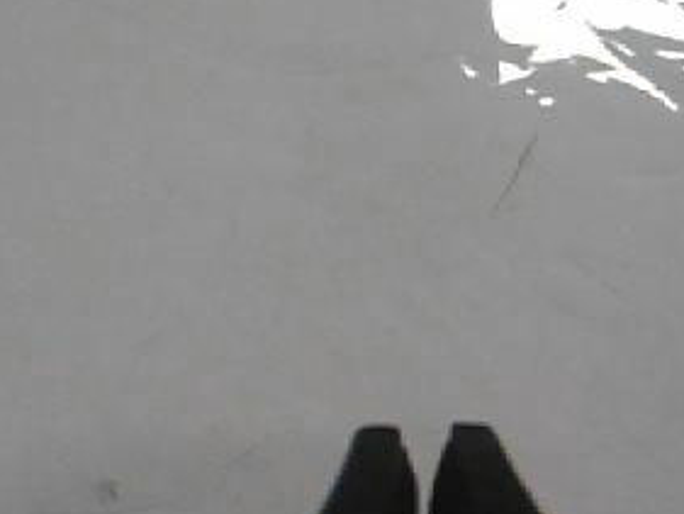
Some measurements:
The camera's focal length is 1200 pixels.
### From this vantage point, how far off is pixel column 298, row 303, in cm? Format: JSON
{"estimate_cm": 20.6}

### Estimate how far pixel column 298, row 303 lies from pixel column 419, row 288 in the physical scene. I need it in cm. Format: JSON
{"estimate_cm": 2.1}

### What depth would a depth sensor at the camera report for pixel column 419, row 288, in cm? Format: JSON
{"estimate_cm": 20.5}

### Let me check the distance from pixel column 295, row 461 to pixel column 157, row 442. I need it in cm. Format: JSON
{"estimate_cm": 2.3}

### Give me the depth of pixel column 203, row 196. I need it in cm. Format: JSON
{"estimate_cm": 21.3}

